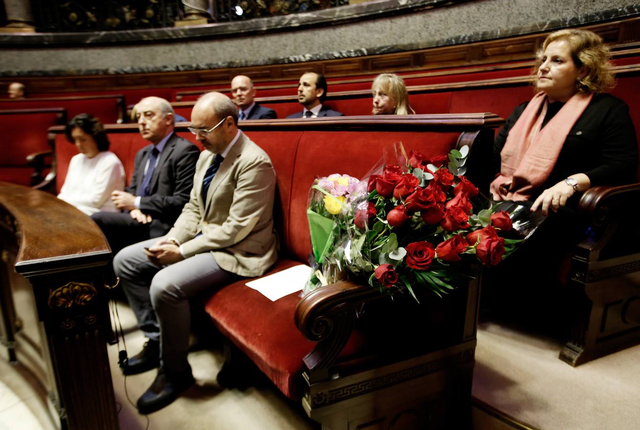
Find the true width of the gray trousers. Give it in m. Format: JSON
Answer: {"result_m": 0.40}
When you look at this picture and think about how far things are from the camera, which would you say is nearer, the black leather shoe seen at (164, 390) or the red velvet seat cushion seen at (264, 330)? Format: JSON
Answer: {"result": "red velvet seat cushion"}
Can I get the width of the black leather shoe seen at (164, 390)? Give it in m. Format: JSON
Answer: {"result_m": 0.11}
Which is nearer to us in this shot, the dark blue tie seen at (148, 174) or the gray trousers? Format: JSON
Answer: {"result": "gray trousers"}
Distance of the red rose bouquet from the lens? Give it in m. Format: JSON
Answer: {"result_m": 1.25}
